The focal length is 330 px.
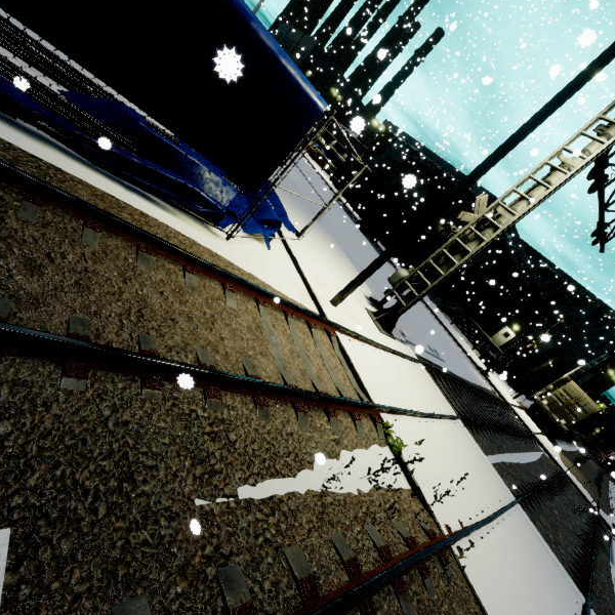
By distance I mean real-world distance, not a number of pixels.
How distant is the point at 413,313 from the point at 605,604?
46.1ft

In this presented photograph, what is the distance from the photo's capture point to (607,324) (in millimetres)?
47305

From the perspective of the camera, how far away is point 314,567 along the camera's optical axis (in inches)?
120

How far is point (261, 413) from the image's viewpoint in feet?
12.8

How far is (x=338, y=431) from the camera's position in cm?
499

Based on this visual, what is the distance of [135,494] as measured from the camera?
2.44 metres

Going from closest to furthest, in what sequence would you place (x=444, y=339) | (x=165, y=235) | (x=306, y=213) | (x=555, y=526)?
(x=165, y=235), (x=555, y=526), (x=306, y=213), (x=444, y=339)

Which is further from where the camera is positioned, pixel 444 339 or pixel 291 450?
pixel 444 339

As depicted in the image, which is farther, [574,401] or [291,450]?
[574,401]

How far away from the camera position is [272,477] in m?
3.53

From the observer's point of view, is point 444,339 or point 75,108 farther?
point 444,339

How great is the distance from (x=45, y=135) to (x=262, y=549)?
6069 millimetres

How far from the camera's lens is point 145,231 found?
4.30 meters

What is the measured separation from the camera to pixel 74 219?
12.4ft

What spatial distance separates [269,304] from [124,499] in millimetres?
4078

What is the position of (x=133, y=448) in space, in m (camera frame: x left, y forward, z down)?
(1.39, 2.61, 1.13)

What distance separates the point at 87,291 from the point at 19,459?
1686 mm

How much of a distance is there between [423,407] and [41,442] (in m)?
8.10

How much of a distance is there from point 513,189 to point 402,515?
8.77 metres

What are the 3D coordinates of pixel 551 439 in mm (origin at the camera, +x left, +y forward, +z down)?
(-19894, 27021, 10723)

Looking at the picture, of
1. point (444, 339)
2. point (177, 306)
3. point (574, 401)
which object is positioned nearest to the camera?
point (177, 306)

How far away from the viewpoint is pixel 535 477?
13.5 m

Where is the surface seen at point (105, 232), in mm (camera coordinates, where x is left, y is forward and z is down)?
(2513, 4031, -935)
